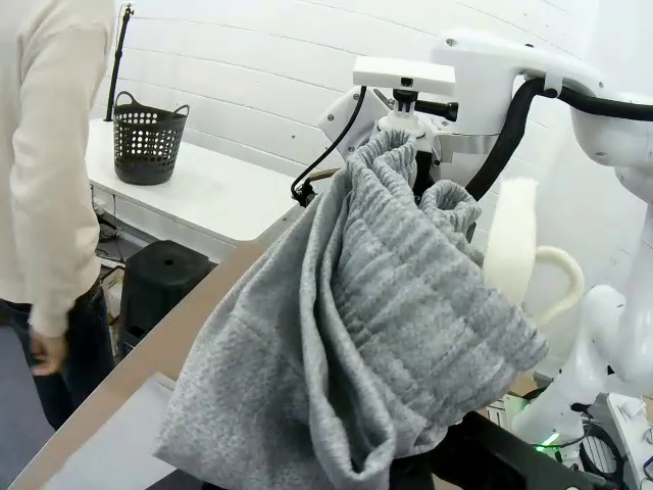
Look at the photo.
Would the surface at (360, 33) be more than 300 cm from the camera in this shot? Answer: nope
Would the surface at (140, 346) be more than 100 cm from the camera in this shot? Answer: nope
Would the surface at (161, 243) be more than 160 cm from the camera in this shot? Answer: nope
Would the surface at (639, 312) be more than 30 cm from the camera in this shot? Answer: yep
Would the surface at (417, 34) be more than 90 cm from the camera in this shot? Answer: yep
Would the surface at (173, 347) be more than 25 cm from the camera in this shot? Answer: yep
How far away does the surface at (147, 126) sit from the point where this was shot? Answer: I'd say 88.8 cm.
